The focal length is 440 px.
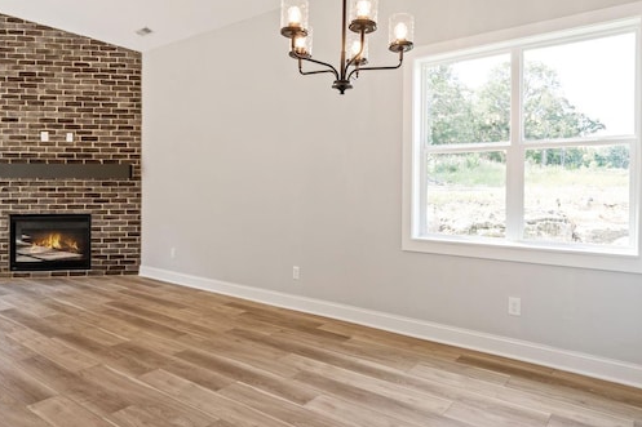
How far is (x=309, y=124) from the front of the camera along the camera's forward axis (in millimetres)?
4153

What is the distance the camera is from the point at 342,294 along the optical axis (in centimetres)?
402

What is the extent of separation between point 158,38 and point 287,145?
245 centimetres

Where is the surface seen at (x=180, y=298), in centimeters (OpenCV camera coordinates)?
(-150, 90, 479)

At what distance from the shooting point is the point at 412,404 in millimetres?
2501

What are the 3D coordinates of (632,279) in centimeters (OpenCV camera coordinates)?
(192, 40, 266)

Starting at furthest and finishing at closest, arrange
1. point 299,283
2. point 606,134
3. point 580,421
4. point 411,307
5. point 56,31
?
1. point 56,31
2. point 299,283
3. point 411,307
4. point 606,134
5. point 580,421

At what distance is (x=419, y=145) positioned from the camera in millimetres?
3573

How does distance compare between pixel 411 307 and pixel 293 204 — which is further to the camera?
pixel 293 204

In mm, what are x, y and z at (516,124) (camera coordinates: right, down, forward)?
(1428, -654, 3128)

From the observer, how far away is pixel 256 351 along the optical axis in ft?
10.8

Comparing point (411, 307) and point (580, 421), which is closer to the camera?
point (580, 421)

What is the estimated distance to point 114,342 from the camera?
346cm

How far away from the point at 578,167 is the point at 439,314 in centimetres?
148

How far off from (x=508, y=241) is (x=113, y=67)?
536cm

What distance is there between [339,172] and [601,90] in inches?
82.9

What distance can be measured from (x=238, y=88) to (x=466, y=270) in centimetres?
303

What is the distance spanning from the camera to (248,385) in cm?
275

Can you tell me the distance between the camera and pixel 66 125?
19.1 feet

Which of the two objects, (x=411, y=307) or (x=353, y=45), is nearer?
(x=353, y=45)

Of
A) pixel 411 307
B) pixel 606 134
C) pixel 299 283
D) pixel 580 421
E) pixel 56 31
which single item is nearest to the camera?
pixel 580 421

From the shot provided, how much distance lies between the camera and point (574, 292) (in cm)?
287

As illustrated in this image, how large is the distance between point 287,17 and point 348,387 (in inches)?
84.6
